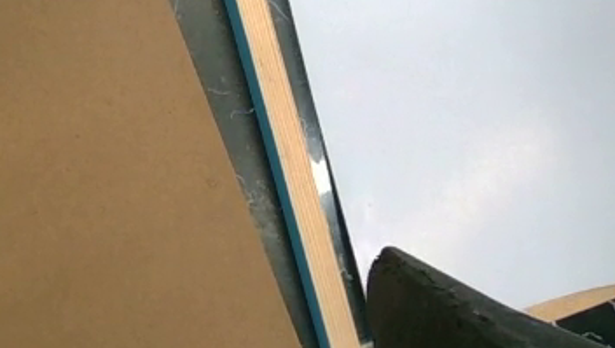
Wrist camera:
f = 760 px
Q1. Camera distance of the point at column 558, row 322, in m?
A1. 0.474

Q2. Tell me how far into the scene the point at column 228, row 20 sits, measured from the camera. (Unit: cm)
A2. 38.4

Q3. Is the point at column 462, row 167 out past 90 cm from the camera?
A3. No.

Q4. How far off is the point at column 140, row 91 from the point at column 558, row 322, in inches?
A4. 11.0

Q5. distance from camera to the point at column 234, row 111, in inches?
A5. 15.4

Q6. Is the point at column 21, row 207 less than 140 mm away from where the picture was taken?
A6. No.

